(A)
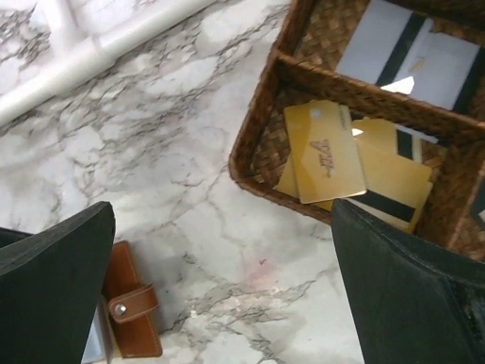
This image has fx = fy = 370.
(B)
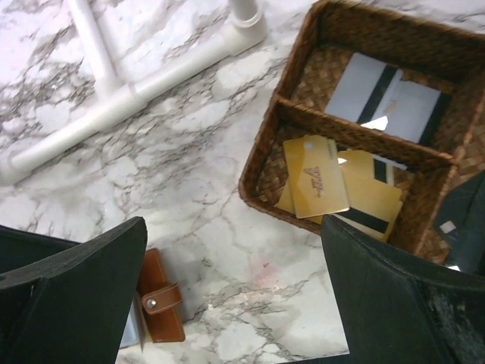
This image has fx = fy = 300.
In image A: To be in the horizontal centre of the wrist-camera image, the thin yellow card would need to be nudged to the left.
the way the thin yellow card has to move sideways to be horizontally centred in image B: left.
